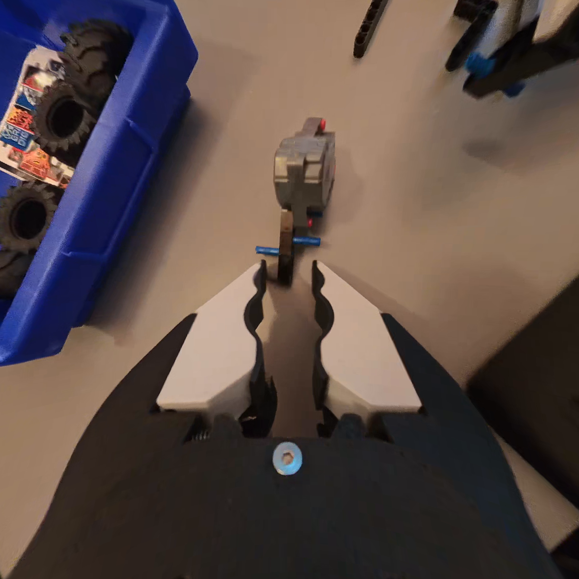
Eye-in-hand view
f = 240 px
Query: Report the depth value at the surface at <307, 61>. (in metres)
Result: ~0.167 metres
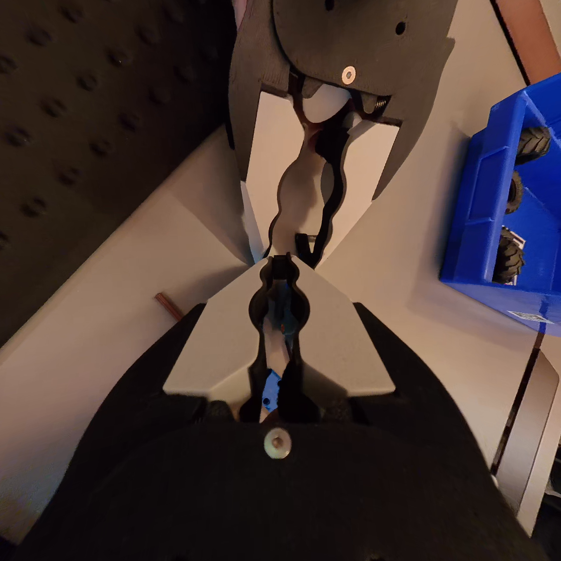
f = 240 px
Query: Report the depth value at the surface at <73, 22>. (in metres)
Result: ~0.118 metres
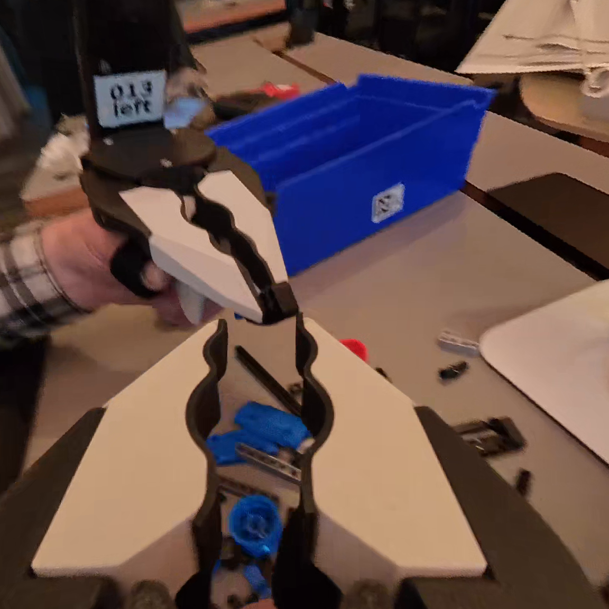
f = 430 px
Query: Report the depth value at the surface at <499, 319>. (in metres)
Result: ~0.377 metres
